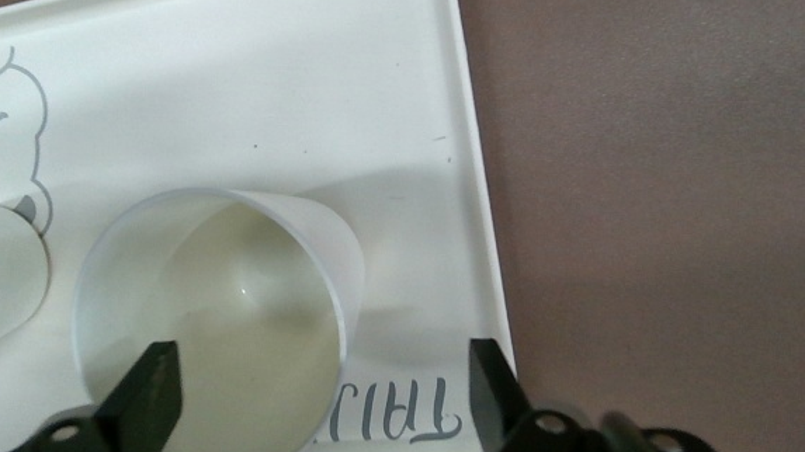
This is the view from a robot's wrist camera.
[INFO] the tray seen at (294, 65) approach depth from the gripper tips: 67 mm
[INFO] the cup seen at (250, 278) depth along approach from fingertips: 61 mm
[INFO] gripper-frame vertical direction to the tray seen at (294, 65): Up
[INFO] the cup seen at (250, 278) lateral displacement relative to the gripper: Left by 33 mm
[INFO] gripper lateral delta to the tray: Left by 15 mm
